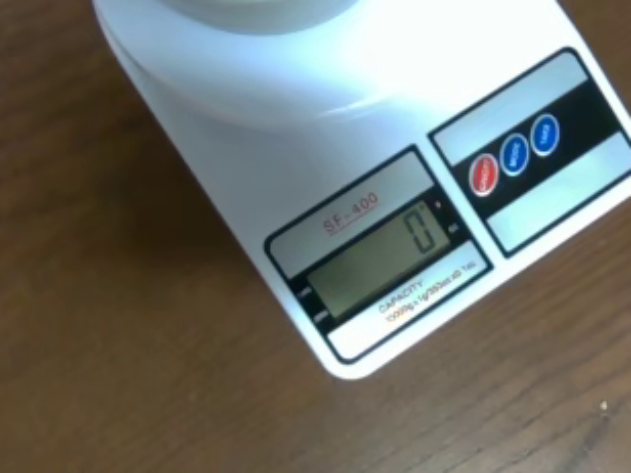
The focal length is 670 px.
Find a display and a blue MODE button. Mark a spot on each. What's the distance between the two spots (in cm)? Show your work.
Display: pixel (408, 236), depth: about 24.8 cm
Blue MODE button: pixel (545, 132), depth: about 25.5 cm
Offset across the image: about 6.6 cm
Depth offset = 25.5 - 24.8 = 0.7 cm
Distance = sqrt(offset across the image^2 + depth offset^2) = sqrt(6.6^2 + 0.7^2) = 6.6 cm
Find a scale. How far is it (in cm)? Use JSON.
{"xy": [386, 107], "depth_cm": 24.7}
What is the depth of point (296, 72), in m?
0.230
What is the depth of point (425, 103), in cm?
24.8
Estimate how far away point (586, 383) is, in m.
0.266
